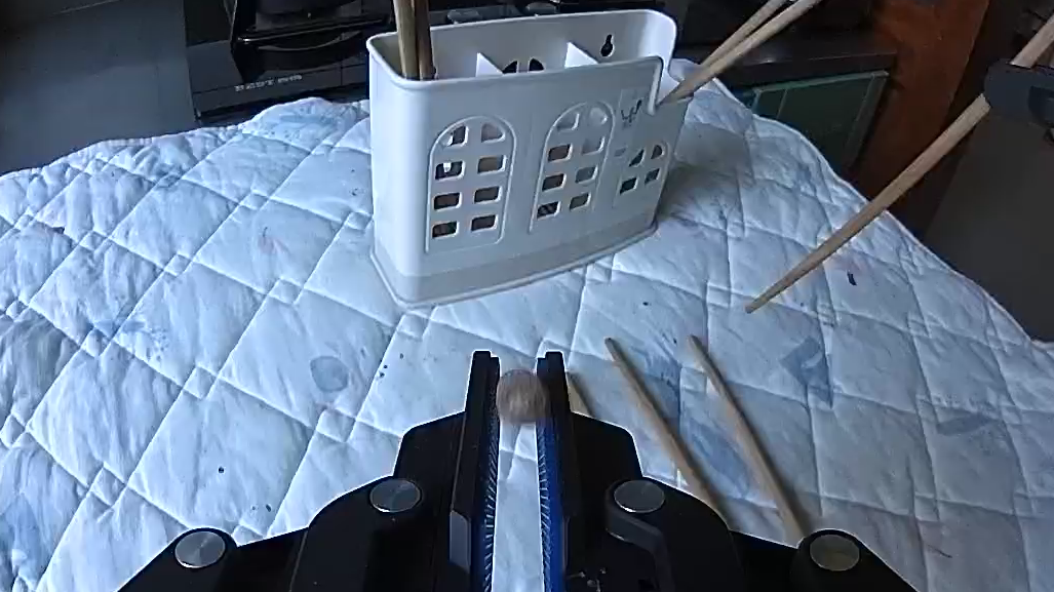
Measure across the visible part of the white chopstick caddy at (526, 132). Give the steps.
True size ≈ 15.6 cm
Opposite edges: (518, 16), (537, 278)
Size in the image = √((537 - 518)² + (278 - 16)²) = 263 px
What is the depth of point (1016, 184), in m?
2.378
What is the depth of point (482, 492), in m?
0.083
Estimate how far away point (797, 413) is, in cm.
32.1
